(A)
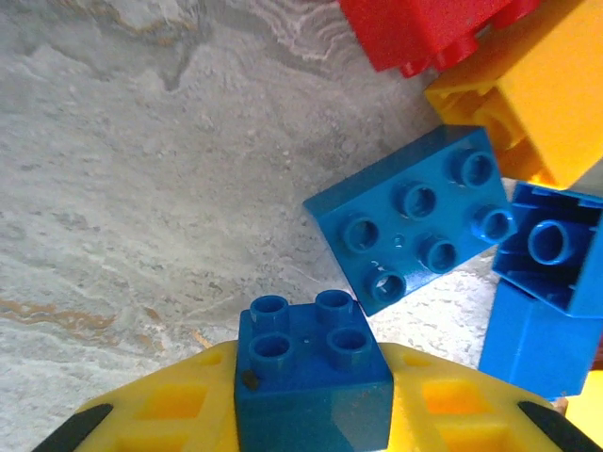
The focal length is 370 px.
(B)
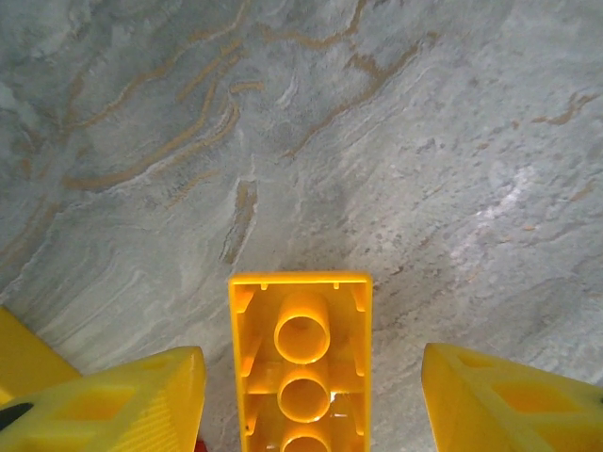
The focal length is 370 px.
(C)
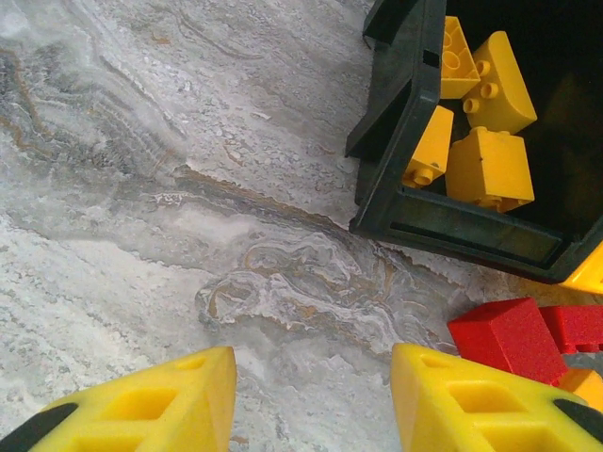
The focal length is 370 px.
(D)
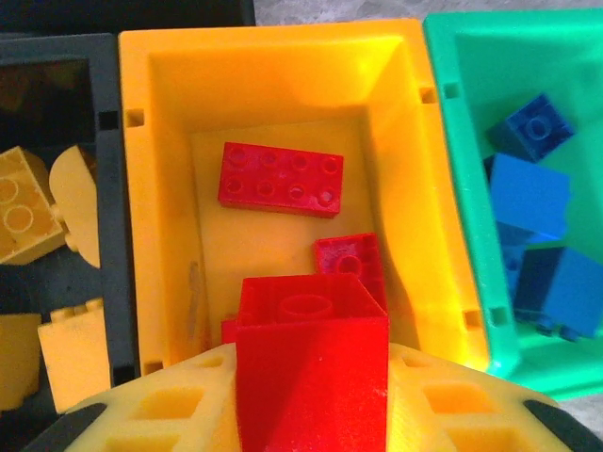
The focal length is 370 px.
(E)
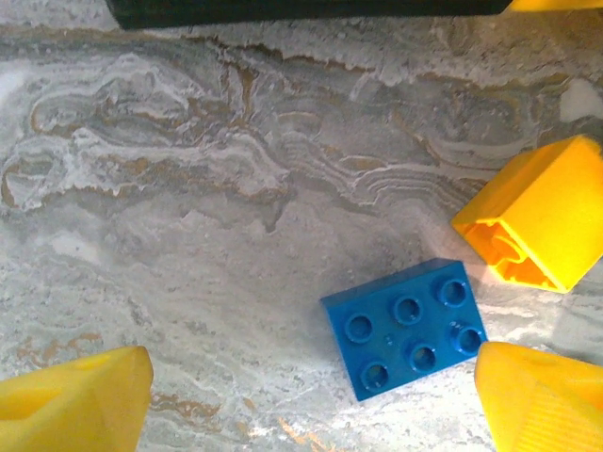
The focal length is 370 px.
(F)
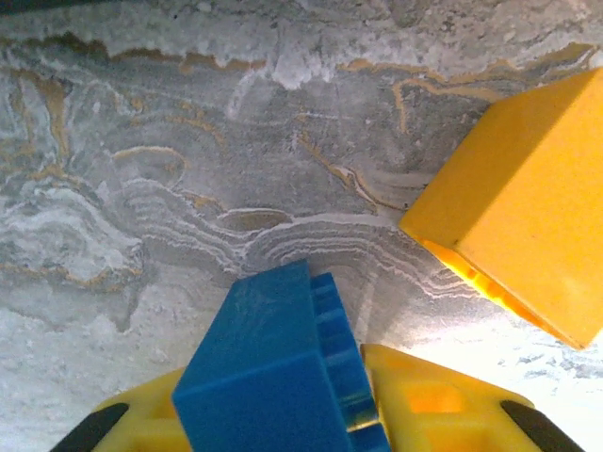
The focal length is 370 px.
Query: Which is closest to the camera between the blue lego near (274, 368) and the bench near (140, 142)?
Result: the blue lego
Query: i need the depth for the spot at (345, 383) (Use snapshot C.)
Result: roughly 6.9 in
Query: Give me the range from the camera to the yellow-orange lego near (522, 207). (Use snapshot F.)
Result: roughly 2.4 in
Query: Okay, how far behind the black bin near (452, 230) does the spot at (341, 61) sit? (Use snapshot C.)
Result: roughly 2.2 in
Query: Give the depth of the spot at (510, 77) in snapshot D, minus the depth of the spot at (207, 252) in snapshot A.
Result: 3.5 in
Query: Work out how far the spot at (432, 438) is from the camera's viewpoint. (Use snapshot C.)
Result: roughly 2.5 in
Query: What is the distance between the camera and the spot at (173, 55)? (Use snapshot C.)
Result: roughly 7.7 in
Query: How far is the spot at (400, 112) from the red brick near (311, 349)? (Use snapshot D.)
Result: roughly 4.8 in
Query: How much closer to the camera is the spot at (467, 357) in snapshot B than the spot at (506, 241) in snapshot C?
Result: 3.9 in
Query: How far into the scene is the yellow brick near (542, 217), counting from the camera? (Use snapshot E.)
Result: roughly 4.4 in
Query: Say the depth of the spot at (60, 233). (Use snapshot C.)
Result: roughly 6.2 in
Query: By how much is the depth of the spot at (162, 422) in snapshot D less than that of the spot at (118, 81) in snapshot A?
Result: 1.2 in
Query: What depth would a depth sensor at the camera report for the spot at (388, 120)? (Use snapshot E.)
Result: roughly 5.5 in
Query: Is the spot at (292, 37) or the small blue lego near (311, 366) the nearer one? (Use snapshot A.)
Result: the small blue lego near (311, 366)
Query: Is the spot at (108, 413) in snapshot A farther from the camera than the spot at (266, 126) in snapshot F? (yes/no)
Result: no
